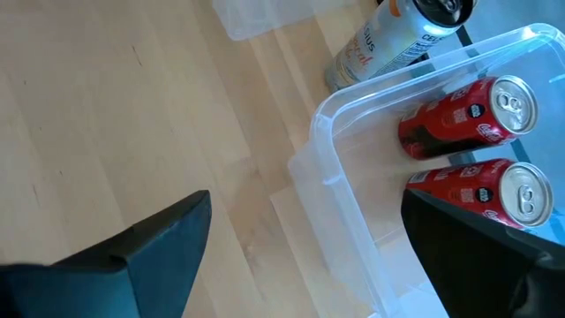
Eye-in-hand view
distance camera to the red cola can at pixel x=485, y=114:
247 mm
width (the red cola can at pixel x=485, y=114):
59 mm
